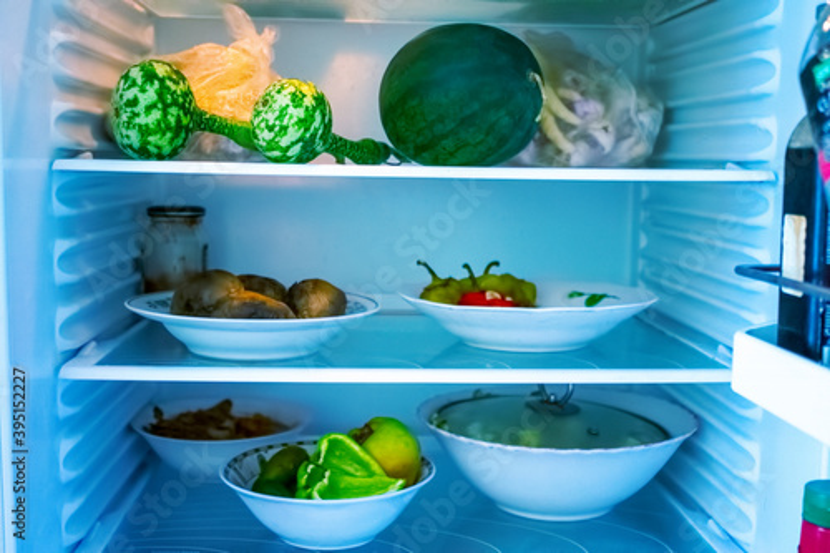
* **est. length of the glass pot lid at column 546, row 422:** 0.21 m.
* **est. length of the bowl of potato at column 254, row 314:** 0.20 m.
* **est. length of the bowl of green pepper at column 527, row 311:** 0.21 m.
* **range to the bowl of green pepper at column 527, row 311:** 1.14 m.
